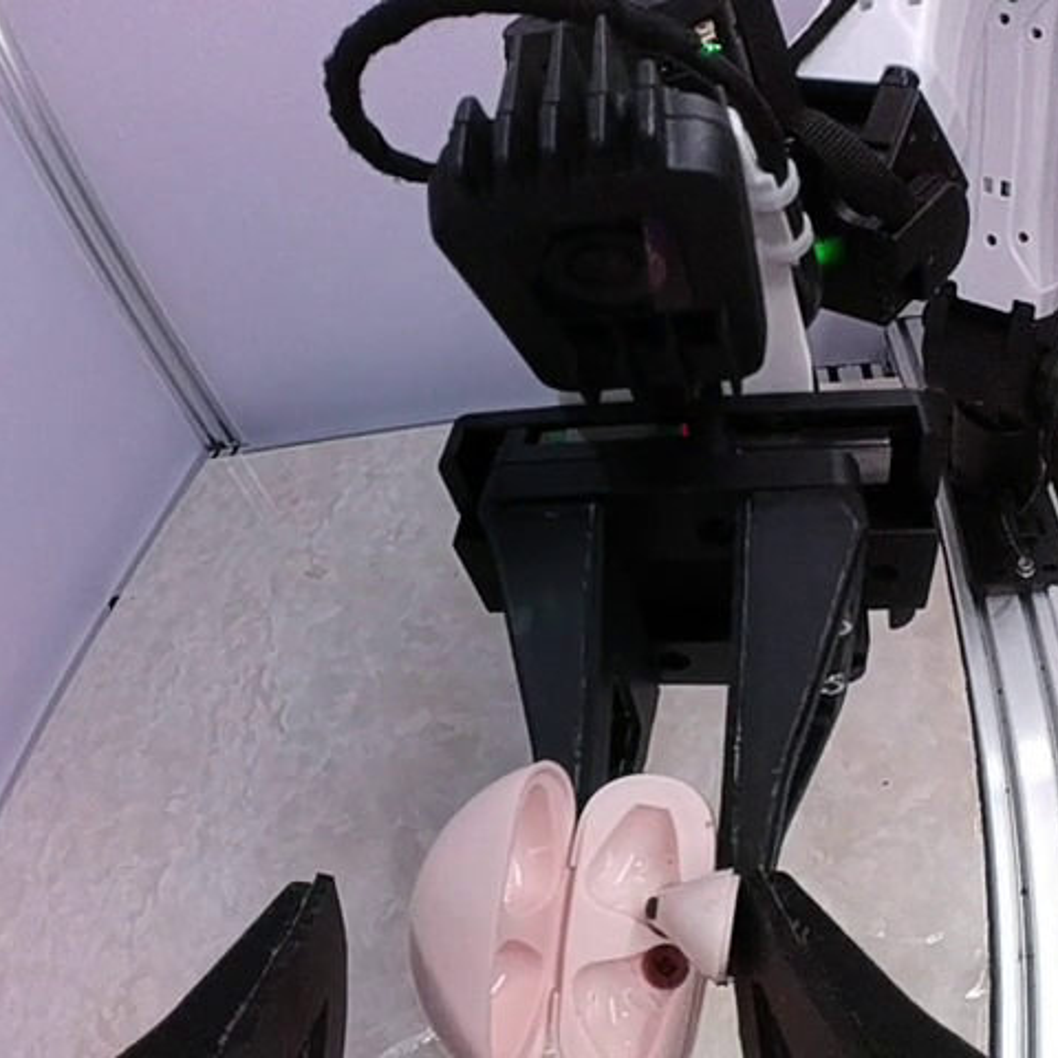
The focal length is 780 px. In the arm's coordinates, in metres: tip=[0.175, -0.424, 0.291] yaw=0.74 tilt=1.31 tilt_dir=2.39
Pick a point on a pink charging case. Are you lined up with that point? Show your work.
Pink charging case: at (536, 948)
Spot straight below the gripper: (536, 915)
Offset right in the image ≈ -0.001 m
Offset up in the image ≈ -0.004 m
Image right, in the arm's axes = (cos(yaw), sin(yaw)) = (cos(0.74), sin(0.74)) = (0.738, 0.674)
Image up, in the arm's axes = (-sin(yaw), cos(yaw)) = (-0.674, 0.738)
Move = offset right × image right + offset up × image up = -0.001 × (0.738, 0.674) + (-0.004) × (-0.674, 0.738) = (0.002, -0.004) m
New position = tip + move = (0.175, -0.424) + (0.002, -0.004) = (0.177, -0.428) m
Distance to move = √(0.002² + (-0.004)²) = 0.004 m
Lined up (within 0.02 m)? 0.004 < 0.02, so yes
